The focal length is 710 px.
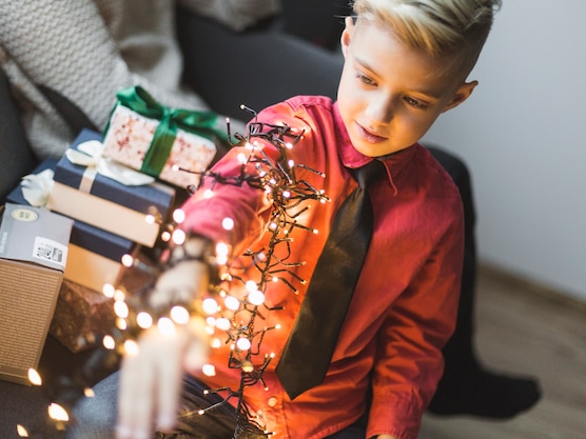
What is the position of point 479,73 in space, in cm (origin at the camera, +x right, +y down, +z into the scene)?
(54, -43, 208)

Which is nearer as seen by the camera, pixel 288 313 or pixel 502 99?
pixel 288 313

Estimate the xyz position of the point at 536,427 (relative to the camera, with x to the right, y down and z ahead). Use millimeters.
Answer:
(686, 587, 2001)

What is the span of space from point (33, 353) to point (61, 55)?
53 centimetres

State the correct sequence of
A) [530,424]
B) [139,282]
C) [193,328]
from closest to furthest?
1. [193,328]
2. [139,282]
3. [530,424]

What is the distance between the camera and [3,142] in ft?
3.93

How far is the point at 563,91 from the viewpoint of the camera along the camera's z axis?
2101 mm

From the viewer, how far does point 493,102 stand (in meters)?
2.16

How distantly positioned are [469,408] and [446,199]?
72cm

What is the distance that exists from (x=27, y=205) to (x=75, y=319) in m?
0.20

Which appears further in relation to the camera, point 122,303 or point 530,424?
point 530,424

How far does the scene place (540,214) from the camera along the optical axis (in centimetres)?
228

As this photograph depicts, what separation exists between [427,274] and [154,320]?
0.51m

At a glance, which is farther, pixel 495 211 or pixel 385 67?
pixel 495 211

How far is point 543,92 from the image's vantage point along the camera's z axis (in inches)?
83.5

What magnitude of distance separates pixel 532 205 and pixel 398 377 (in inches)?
52.1

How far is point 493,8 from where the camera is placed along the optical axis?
0.94 m

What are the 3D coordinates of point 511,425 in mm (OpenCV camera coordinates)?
(612, 579, 1993)

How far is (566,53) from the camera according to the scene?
2.06 m

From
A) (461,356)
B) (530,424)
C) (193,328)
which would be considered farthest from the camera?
(530,424)

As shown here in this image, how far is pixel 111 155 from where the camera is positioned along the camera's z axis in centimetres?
119

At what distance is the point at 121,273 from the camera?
1.19m

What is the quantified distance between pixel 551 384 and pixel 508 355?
0.49 feet
